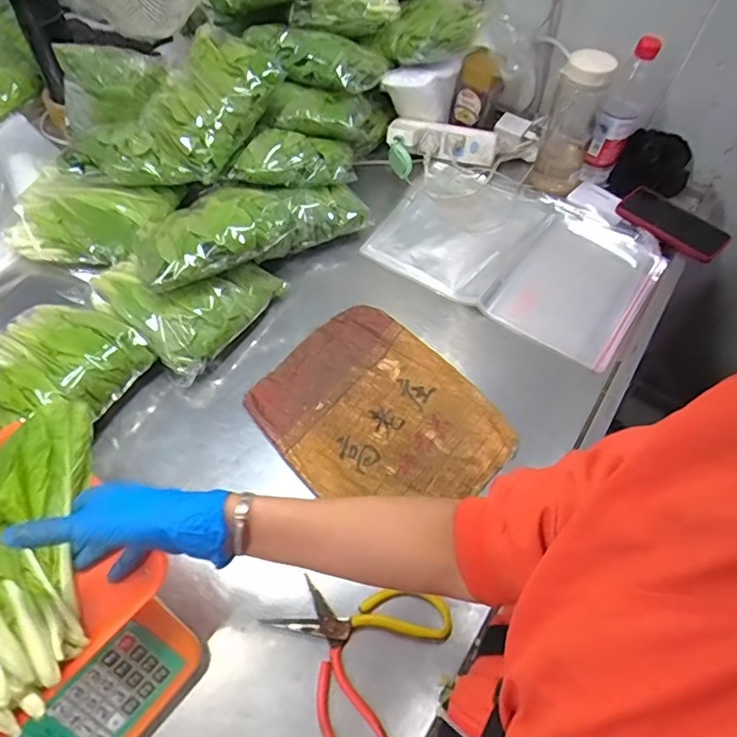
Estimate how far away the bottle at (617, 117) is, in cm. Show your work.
Edges: (659, 36), (587, 180)
Physical span ≈ 24.7 cm
Apparent span = sqrt((659 - 587)^2 + (180 - 36)^2) = 161 px
Focal length ≈ 560 px
Distance from the camera = focal length * physical span / apparent span = 560 * 24.7 / 161 = 85.9 cm
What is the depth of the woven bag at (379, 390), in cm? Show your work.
Edges: (323, 323), (478, 493)
Physical span ≈ 28.4 cm
Apparent span = sqrt((478 - 323)^2 + (493 - 323)^2) = 230 px
Distance from the camera = focal length * physical span / apparent span = 560 * 28.4 / 230 = 69.1 cm
